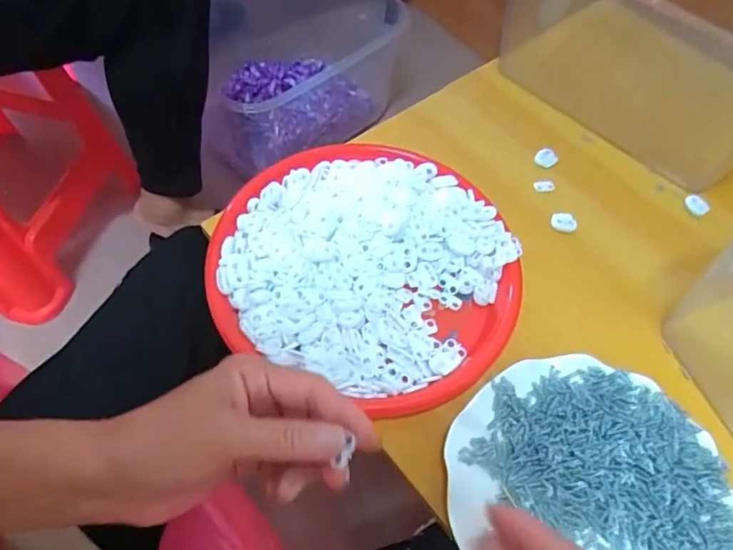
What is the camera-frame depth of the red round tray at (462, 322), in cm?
39.8
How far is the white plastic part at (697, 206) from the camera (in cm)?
47.7
